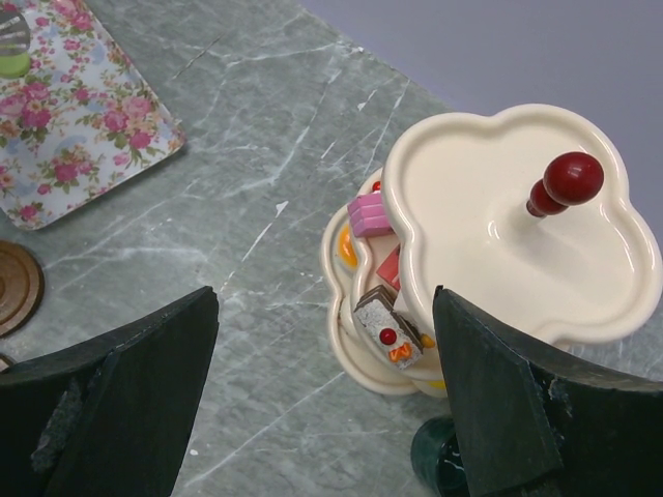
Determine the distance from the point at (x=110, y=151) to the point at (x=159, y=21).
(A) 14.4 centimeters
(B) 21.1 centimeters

(B) 21.1 centimeters

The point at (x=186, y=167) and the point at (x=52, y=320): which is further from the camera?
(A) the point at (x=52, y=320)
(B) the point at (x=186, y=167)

(B) the point at (x=186, y=167)

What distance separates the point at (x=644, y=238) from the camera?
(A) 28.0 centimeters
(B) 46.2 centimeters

(A) 28.0 centimeters

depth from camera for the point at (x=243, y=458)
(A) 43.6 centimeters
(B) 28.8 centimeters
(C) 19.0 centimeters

(A) 43.6 centimeters

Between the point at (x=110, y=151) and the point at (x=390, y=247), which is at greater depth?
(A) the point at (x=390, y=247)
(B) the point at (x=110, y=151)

(B) the point at (x=110, y=151)

